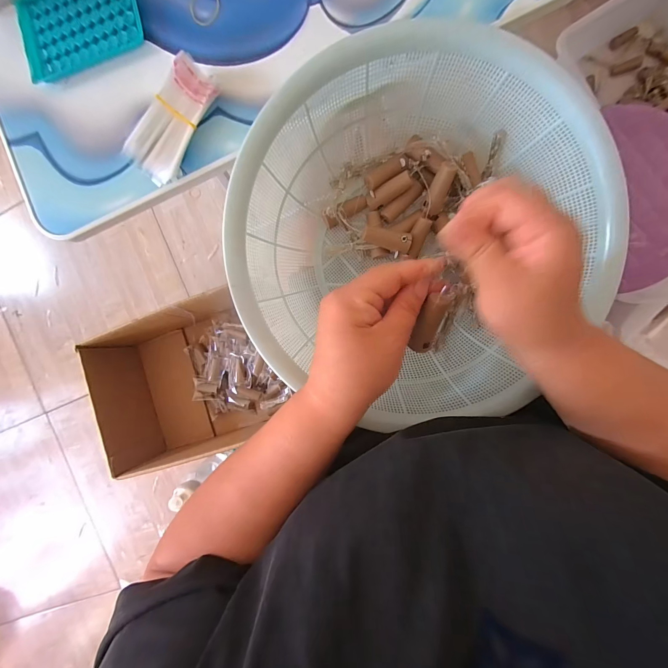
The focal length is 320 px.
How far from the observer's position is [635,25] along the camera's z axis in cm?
67.3

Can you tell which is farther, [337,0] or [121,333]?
[121,333]

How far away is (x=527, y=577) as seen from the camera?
0.504ft

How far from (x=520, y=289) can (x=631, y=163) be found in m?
0.499

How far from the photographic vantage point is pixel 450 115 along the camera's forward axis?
12.52 inches

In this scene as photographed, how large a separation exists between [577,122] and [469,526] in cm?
31.6

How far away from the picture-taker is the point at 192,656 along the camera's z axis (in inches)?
6.73

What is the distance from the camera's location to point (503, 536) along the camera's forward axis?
6.61 inches

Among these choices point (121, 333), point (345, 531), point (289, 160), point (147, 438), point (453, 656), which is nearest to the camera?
point (453, 656)

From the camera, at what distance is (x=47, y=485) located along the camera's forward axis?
3.446 feet

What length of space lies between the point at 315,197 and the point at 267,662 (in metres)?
0.370

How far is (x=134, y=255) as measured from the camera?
91.0 centimetres

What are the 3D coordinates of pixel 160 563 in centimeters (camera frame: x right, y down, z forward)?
(-14.1, 18.6, 25.9)

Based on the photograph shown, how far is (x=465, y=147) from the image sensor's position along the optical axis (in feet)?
1.094

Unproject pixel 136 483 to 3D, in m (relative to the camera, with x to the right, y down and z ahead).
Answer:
(-0.601, 0.454, 0.971)

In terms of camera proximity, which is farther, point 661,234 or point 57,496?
point 57,496

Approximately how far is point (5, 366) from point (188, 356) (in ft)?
2.535

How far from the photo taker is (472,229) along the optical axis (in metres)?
0.200

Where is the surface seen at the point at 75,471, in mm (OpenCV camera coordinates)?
(-810, 432, 1002)

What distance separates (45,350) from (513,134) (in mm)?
1278

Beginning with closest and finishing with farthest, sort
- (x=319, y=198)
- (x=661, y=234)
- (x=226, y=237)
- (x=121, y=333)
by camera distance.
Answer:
(x=226, y=237) → (x=319, y=198) → (x=661, y=234) → (x=121, y=333)

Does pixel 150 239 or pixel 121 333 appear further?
pixel 150 239

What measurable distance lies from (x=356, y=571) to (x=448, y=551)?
0.049 m
